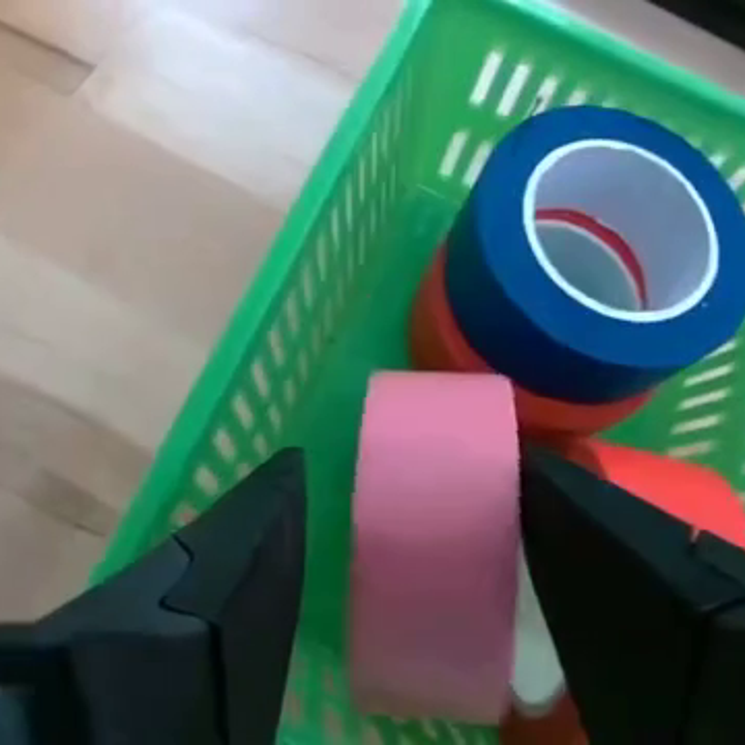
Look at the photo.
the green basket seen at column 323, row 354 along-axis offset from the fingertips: 6.1 cm
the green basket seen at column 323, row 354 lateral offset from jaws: left 2.0 cm
